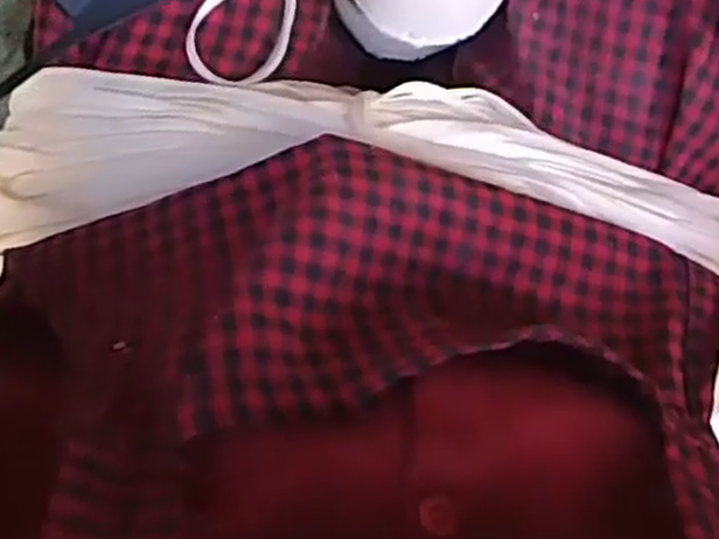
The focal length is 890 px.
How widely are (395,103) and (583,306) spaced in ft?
0.380

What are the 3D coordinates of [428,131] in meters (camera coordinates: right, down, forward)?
(0.029, -0.057, 0.367)

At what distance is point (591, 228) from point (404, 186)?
79 mm

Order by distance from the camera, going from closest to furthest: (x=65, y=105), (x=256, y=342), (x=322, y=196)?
(x=256, y=342) → (x=322, y=196) → (x=65, y=105)

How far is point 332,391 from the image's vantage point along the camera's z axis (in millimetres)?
269

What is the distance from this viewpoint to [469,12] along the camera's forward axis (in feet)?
1.277

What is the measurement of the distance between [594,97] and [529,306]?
11.2cm

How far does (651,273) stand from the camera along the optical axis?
346mm

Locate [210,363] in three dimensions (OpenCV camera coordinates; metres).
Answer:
(-0.043, 0.027, 0.261)

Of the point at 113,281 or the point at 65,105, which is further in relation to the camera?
the point at 65,105

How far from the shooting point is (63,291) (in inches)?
13.00

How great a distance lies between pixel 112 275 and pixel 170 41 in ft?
0.377

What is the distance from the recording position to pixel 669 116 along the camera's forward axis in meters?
0.384

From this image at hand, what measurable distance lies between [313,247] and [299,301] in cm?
1.9

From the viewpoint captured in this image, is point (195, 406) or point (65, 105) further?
point (65, 105)

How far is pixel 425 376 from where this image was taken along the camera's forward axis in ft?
0.878

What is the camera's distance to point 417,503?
0.242m

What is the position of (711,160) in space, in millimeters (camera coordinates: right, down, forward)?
(157, -49, 389)

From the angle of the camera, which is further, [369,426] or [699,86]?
[699,86]

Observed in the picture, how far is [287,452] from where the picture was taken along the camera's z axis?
245mm

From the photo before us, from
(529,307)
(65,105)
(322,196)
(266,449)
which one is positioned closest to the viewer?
(266,449)

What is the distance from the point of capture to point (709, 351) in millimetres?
325

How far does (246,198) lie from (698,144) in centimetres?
20.0
